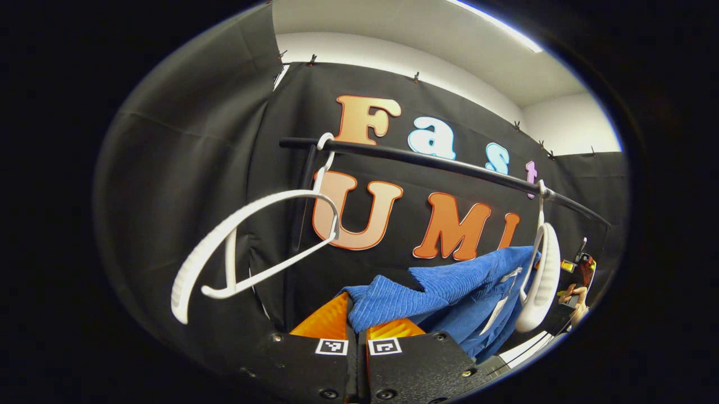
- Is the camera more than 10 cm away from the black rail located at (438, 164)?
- Yes
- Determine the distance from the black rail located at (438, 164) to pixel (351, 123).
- I'd say 58.8 cm.
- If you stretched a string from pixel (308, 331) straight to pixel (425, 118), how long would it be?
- It comes to 89.2 cm.
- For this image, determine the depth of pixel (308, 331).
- Approximately 7.2 cm.
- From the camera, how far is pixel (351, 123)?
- Close to 68.0 cm.
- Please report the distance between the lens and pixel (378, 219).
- Depth: 68.1 cm.
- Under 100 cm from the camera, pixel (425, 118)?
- Yes
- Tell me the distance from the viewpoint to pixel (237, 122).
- Somewhere near 49.5 cm.
